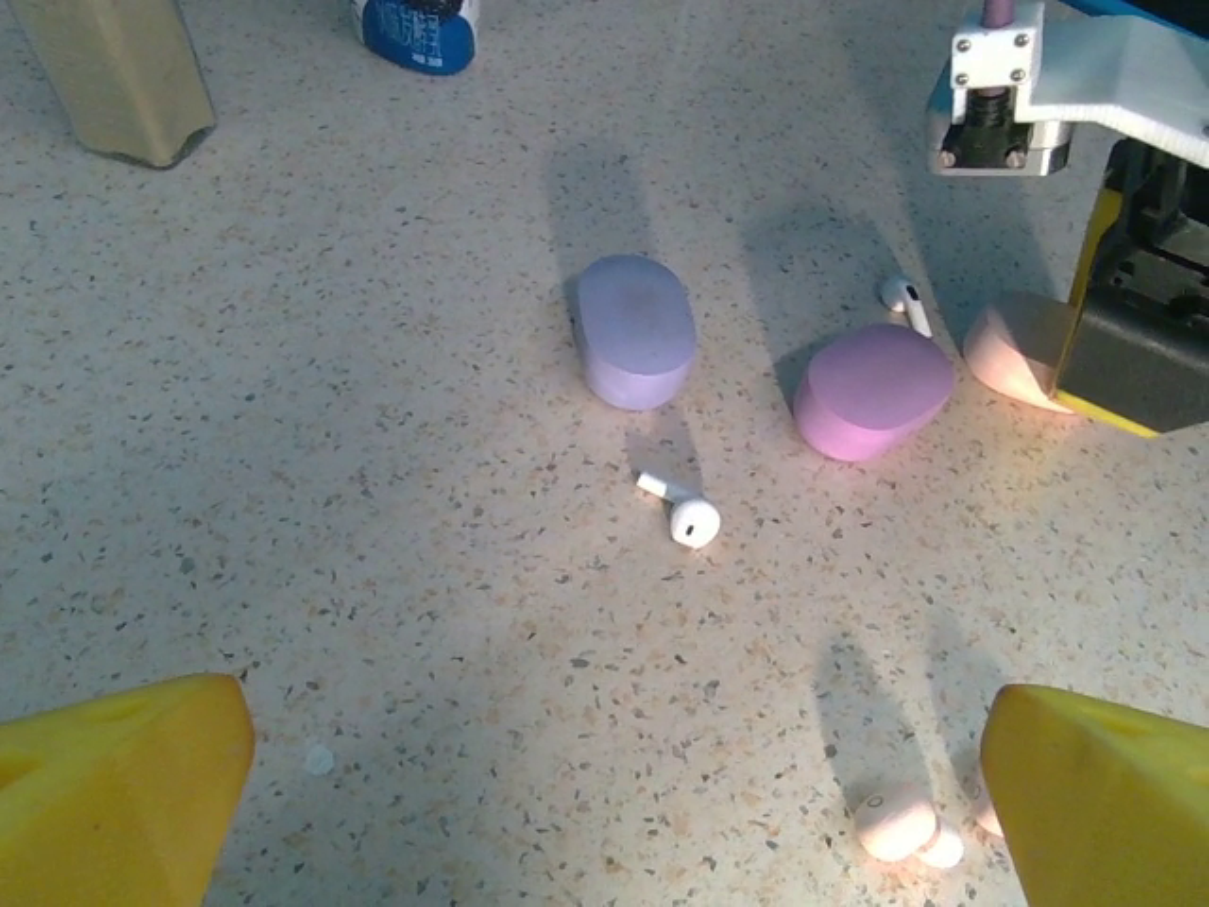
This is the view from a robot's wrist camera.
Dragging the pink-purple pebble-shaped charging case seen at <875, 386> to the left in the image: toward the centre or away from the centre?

toward the centre

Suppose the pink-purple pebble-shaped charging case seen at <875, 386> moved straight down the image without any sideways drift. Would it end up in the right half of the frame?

yes

